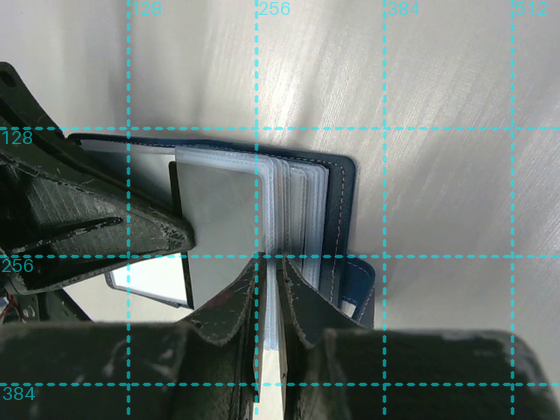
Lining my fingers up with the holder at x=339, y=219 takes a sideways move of 28 millimeters right.
